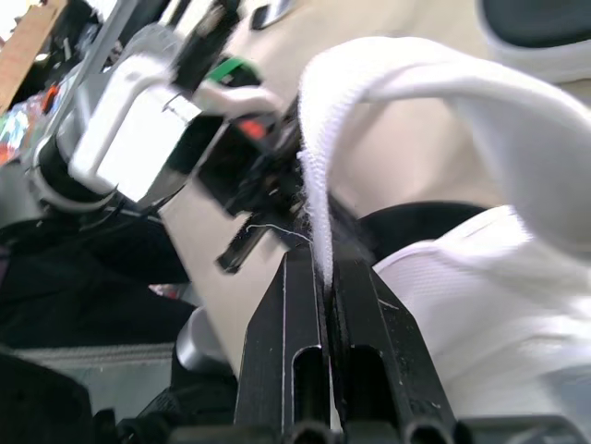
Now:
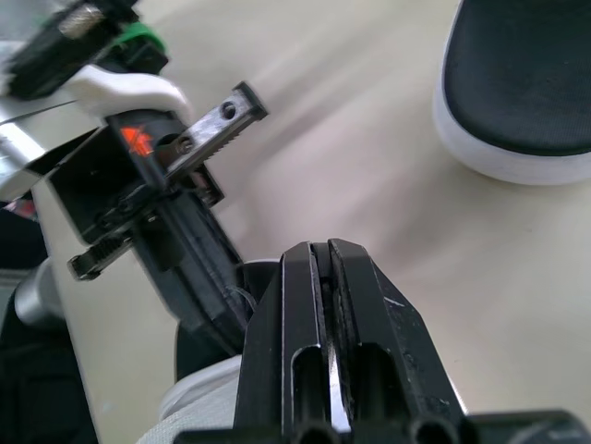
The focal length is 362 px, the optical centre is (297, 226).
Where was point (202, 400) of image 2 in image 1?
hidden
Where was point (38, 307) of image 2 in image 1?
[195, 353]
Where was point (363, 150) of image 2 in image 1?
[422, 108]
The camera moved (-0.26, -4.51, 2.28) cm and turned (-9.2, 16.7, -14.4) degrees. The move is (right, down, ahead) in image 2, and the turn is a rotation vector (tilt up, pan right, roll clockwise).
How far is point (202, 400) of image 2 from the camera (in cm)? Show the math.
Same point in image 1: hidden, so can't triangulate
Depth ≈ 10.2 cm
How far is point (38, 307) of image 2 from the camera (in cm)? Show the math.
Same point in image 1: (195, 353)
Lens distortion: small
Corrected for the turn = (195, 353) rotated by (9.2, -16.7, 14.4) degrees = (49, 259)
Disparity in y = 259 - 307 = -48 px
Pixels from centre = 259 - 226 = 33 px
Depth = (focal length × move down - pixels from centre × move ahead) / disparity = (362 × (-4.51) - 33 × 2.28) / (-48) = (-1632.62 - 75.24) / (-48) = -1707.86 / (-48) = 35.6 cm
